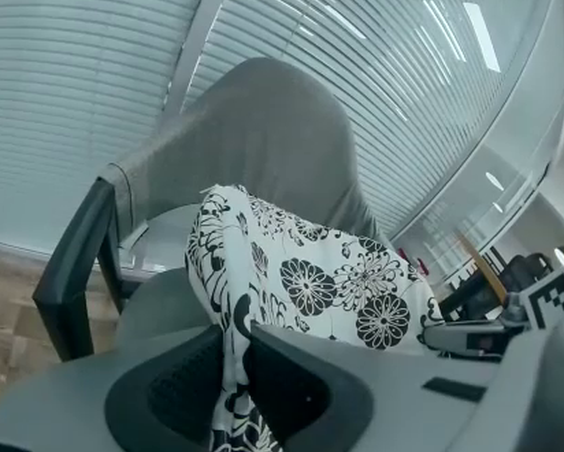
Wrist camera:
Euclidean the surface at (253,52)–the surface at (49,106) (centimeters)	44.1
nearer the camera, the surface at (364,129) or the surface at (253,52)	surface at (253,52)
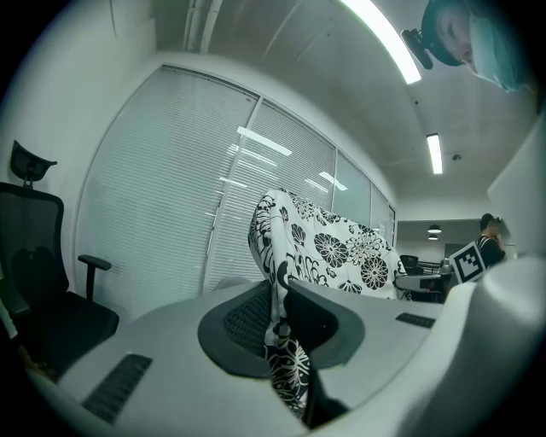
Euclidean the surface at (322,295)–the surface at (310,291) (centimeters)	0.9
